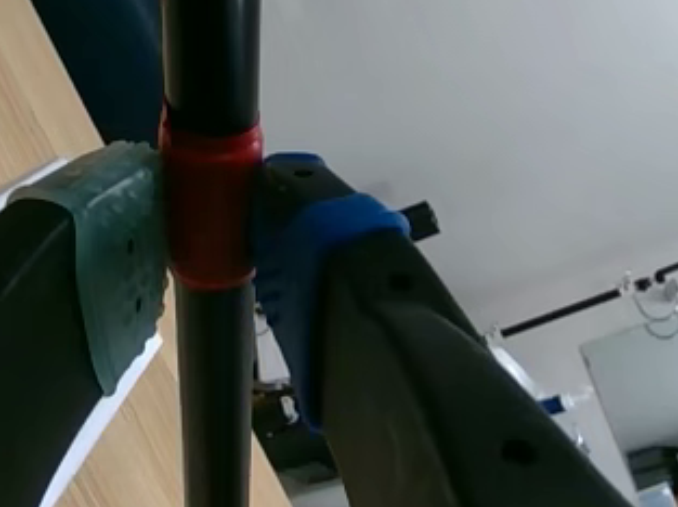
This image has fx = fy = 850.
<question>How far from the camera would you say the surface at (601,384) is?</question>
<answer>I'd say 2.60 m.</answer>
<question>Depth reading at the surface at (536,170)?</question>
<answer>Approximately 2.17 m.</answer>
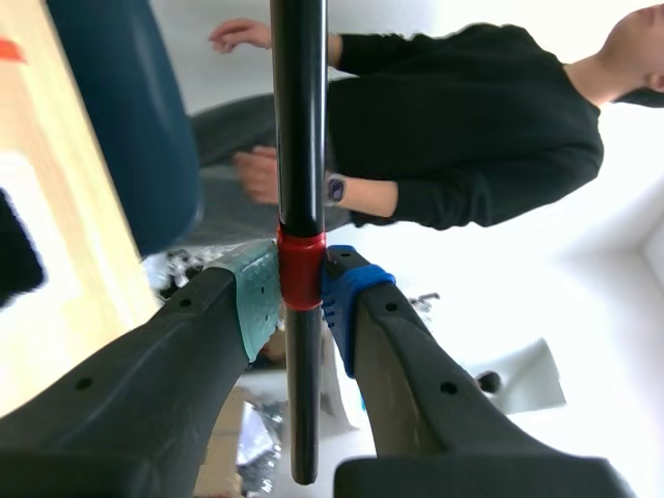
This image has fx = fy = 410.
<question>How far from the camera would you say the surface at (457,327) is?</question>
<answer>I'd say 2.48 m.</answer>
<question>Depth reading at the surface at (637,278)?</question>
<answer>Approximately 2.42 m.</answer>
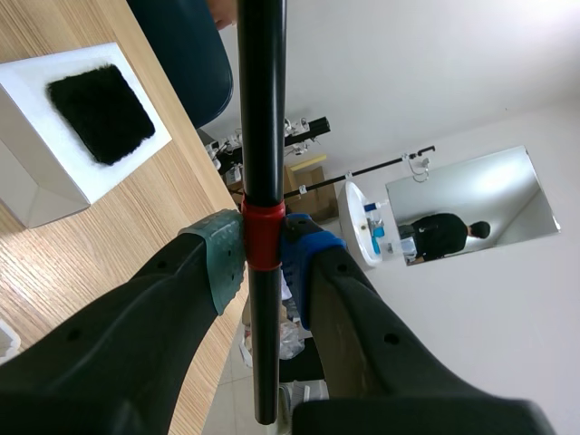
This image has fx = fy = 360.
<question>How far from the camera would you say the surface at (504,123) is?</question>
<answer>I'd say 2.39 m.</answer>
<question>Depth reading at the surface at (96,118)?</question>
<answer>Approximately 0.30 m.</answer>
